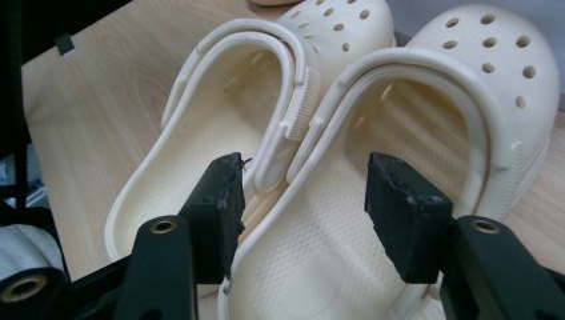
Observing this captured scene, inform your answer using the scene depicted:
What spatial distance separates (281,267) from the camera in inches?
7.36

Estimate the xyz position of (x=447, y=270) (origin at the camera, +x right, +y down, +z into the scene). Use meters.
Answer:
(0.039, 0.026, 0.068)

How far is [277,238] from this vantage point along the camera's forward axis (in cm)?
19.6

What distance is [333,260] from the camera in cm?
18.3

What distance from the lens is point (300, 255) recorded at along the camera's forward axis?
0.618 ft

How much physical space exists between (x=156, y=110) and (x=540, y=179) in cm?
31.4

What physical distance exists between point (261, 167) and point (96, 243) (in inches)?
6.38

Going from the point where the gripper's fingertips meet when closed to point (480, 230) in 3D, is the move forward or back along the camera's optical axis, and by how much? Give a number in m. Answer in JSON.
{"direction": "back", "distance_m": 0.048}

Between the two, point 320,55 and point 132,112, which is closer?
point 320,55

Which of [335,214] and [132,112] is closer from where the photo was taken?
[335,214]

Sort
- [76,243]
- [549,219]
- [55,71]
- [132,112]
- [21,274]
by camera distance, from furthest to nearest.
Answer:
[55,71]
[132,112]
[76,243]
[549,219]
[21,274]

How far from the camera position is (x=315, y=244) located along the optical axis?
0.190m

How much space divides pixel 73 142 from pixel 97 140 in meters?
0.029

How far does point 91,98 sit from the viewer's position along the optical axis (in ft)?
1.049

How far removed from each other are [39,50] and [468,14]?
537mm

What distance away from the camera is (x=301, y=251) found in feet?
0.622

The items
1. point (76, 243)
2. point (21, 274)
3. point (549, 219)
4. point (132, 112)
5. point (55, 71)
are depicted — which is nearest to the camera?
point (21, 274)

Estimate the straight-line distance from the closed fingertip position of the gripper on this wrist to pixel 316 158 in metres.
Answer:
0.049

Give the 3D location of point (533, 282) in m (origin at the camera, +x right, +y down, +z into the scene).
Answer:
(0.044, 0.021, 0.050)

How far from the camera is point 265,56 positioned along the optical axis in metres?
0.196

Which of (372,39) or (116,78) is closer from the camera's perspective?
(372,39)

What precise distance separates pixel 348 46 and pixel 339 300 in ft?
0.525

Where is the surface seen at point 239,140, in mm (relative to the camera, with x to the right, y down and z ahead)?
(-33, -15, 225)

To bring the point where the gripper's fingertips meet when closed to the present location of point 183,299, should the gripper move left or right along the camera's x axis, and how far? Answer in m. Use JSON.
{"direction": "left", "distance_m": 0.026}

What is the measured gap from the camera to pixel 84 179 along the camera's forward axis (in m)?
0.260

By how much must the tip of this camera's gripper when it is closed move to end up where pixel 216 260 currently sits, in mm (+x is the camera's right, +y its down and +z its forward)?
(-25, 19, -39)

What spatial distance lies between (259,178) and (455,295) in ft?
0.355
